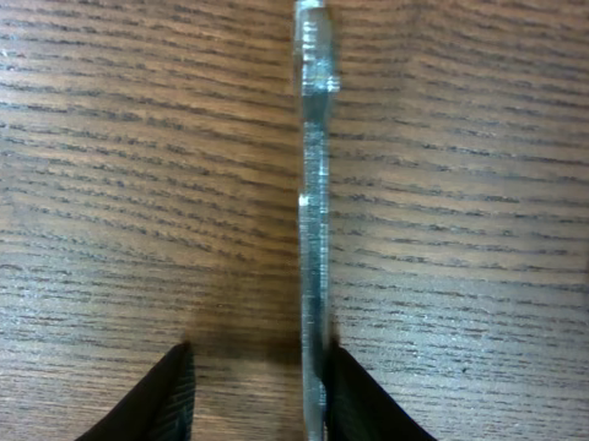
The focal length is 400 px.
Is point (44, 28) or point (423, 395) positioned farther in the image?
point (423, 395)

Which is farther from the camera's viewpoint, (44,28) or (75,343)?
(75,343)

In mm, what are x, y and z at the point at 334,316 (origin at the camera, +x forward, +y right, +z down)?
(94, 9, 22)

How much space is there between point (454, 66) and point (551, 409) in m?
0.092

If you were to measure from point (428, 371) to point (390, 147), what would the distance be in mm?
57

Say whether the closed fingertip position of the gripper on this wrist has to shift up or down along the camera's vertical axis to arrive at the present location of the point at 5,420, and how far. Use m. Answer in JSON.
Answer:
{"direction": "down", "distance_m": 0.017}

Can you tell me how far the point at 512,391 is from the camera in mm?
106

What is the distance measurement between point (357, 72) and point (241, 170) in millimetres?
29

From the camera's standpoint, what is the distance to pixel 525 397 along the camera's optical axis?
10.7 centimetres

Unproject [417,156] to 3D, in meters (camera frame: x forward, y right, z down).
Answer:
(0.084, 0.025, -0.013)

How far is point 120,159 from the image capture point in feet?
0.255

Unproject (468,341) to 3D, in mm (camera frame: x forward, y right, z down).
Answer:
(100, 42, 29)

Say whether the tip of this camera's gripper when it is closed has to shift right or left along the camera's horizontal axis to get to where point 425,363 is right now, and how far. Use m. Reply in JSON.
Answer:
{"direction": "right", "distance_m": 0.040}

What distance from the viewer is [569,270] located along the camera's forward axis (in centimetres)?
9.6

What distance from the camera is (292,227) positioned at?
8.5 centimetres

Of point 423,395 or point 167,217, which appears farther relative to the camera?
point 423,395

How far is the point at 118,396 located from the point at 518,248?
0.102 meters

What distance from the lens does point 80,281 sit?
0.085 meters

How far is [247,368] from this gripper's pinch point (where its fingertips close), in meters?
0.004

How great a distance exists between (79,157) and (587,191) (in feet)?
0.351

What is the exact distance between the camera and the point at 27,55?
7.0 cm

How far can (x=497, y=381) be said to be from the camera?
0.105m

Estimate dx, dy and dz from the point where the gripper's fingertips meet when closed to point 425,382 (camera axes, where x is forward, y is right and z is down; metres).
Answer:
(0.008, 0.041, 0.006)

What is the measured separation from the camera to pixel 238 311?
0.298 ft

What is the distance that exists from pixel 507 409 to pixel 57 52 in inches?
5.27
